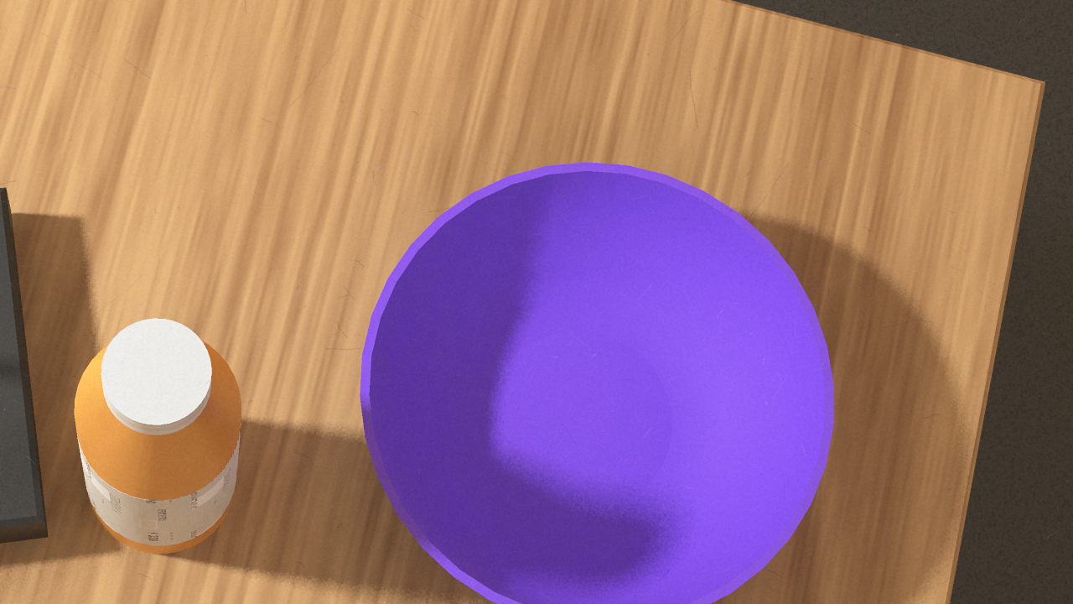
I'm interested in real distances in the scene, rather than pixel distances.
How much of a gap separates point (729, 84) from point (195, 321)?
20.3 cm

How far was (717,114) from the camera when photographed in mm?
956

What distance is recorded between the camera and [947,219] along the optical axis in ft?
3.138

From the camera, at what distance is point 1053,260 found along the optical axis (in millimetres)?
1940

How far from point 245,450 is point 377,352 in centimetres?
6.3

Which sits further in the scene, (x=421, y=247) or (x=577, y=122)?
(x=577, y=122)

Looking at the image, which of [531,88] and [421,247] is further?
[531,88]

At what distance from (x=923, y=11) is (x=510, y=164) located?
3.566 feet

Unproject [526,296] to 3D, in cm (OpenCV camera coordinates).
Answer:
(-0.3, -0.2, 92.2)

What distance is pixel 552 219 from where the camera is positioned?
91.1cm

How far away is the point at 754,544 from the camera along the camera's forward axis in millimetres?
880

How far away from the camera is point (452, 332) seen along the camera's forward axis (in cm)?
91.1

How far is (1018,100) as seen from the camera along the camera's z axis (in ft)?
3.187

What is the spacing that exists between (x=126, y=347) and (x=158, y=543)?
13.4cm

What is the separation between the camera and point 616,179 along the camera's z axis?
0.899m

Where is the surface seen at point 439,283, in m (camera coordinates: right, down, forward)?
(-0.032, -0.006, 0.901)

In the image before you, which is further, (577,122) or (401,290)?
(577,122)

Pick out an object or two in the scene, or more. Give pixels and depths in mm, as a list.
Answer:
- bottle (158, 436): 770 mm
